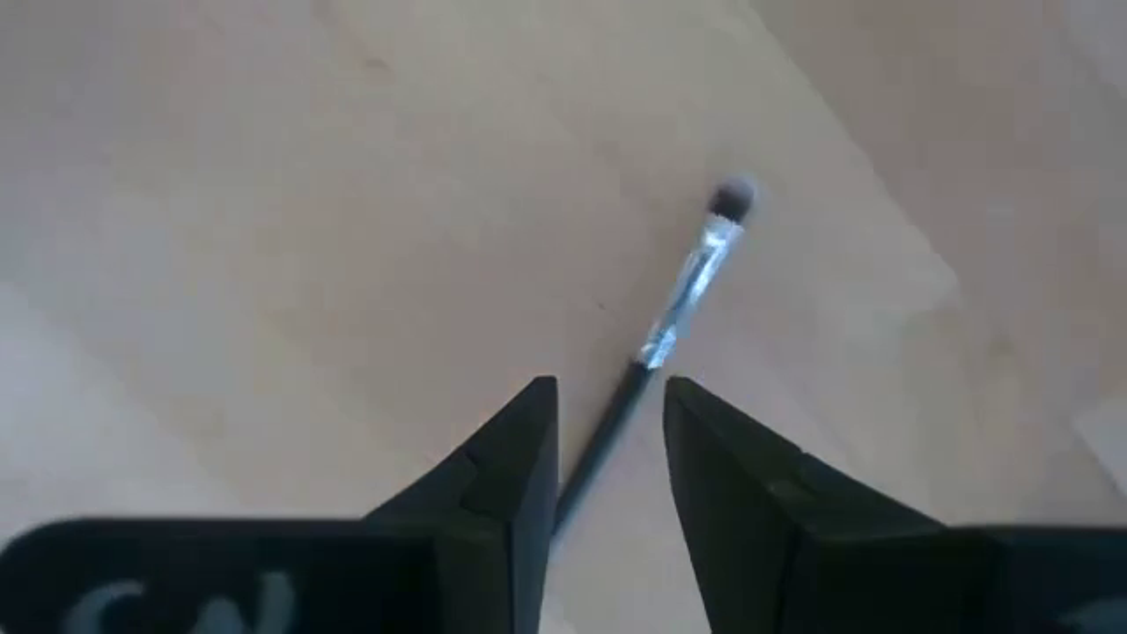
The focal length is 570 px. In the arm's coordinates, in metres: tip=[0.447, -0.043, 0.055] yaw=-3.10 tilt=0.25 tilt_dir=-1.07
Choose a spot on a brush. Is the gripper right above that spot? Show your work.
Brush: at (678, 326)
Where the gripper would land: (622, 361)
Gap right in the image ~ 0.014 m
Gap up in the image ~ 0.010 m
Image right, in the arm's axes = (cos(yaw), sin(yaw)) = (cos(-3.10), sin(-3.10)) = (-0.999, -0.042)
Image up, in the arm's axes = (-sin(yaw), cos(yaw)) = (0.042, -0.999)
Move = gap right * image right + gap up * image up = 0.014 * (-0.999, -0.042) + 0.010 * (0.042, -0.999) = (-0.014, -0.011) m
New position = tip + move = (0.447, -0.043) + (-0.014, -0.011) = (0.433, -0.054) m
Distance to move = sqrt((-0.014)**2 + (-0.011)**2) = 0.018 m
Lined up (within 0.02 m)? 0.018 < 0.02, so yes
